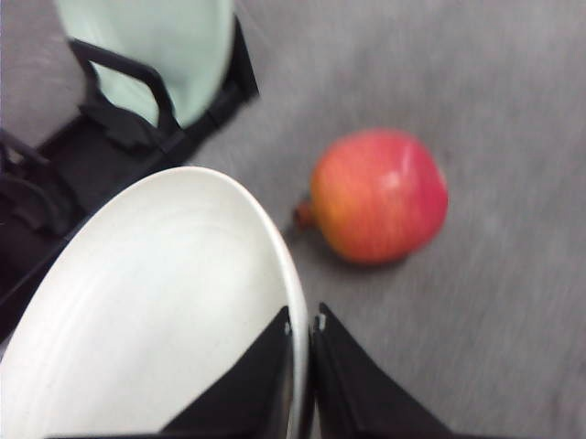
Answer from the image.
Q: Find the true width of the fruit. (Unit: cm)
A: Something like 7.6 cm.
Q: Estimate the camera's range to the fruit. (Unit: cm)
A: The depth is 21.5 cm.
